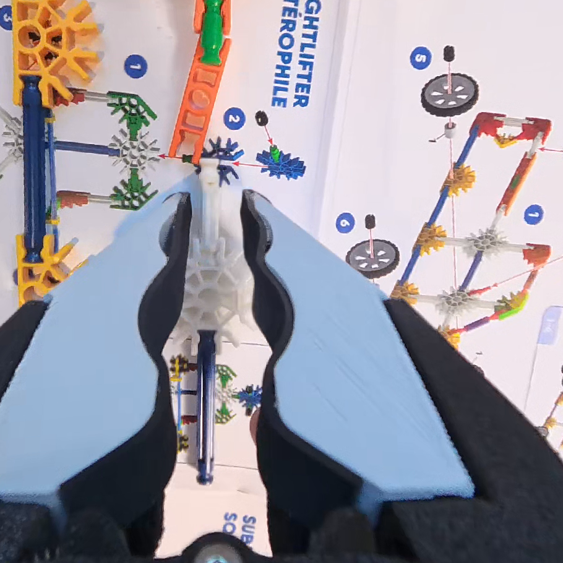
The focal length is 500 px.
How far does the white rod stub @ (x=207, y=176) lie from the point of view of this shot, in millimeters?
151 millimeters.
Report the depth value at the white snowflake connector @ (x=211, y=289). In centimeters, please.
15.8 centimeters.
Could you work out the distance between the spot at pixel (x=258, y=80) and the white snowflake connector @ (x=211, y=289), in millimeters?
67 millimeters.
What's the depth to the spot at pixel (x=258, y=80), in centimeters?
15.1 centimeters.
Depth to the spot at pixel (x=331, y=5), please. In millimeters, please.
149 millimeters.
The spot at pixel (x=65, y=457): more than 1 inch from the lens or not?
Yes.
